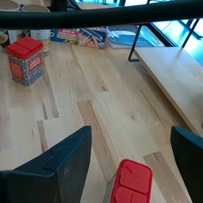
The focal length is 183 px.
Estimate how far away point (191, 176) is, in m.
0.08
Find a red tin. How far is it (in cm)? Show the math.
Location: (131, 180)
Opposite edges: (115, 180), (151, 185)
Size in pixels = √((151 − 115)² + (185 − 180)²) = 36 px
Real size ≈ 4.8 cm
Depth = focal length × real size ÷ size in pixels = 183 × 4.8 ÷ 36 = 24.4 cm
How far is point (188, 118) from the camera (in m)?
0.39
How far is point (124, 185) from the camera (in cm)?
22.6
